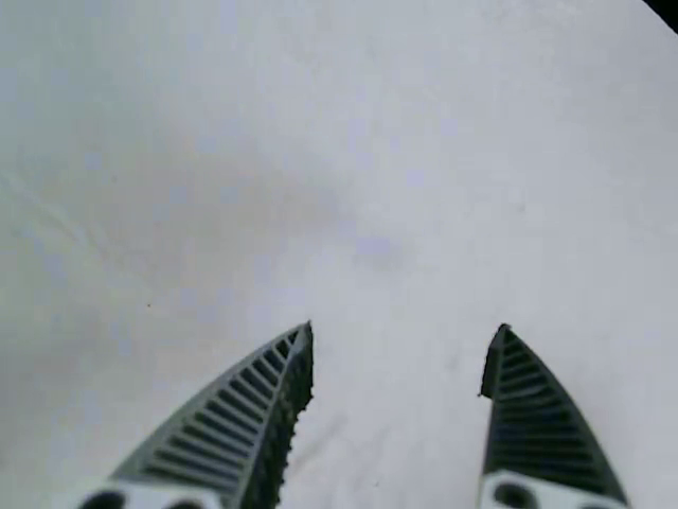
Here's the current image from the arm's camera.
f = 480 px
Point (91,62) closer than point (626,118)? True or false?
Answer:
True.
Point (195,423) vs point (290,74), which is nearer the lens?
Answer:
Point (195,423).
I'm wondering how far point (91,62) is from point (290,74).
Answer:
80 millimetres.
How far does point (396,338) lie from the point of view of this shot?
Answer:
194 millimetres.
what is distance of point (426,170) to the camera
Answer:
216 millimetres.
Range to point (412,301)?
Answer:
199 millimetres.
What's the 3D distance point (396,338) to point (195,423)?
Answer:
115 millimetres.
